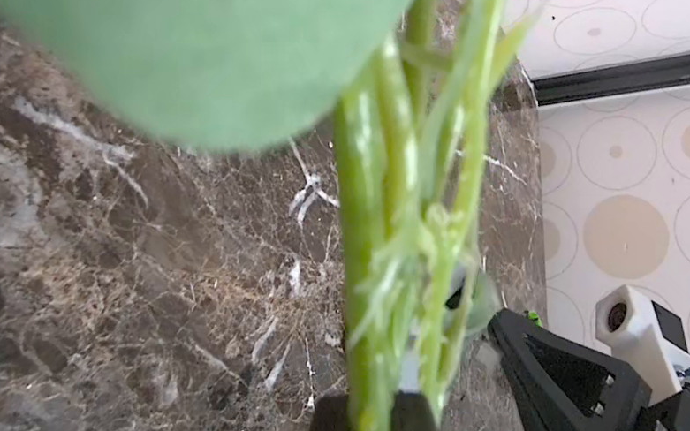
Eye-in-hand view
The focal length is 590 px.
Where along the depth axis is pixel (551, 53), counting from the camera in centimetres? 81.2 centimeters
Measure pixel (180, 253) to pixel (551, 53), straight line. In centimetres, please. 70.7 centimeters
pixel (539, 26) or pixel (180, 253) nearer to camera pixel (180, 253)
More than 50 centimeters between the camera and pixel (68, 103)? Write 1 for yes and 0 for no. 0
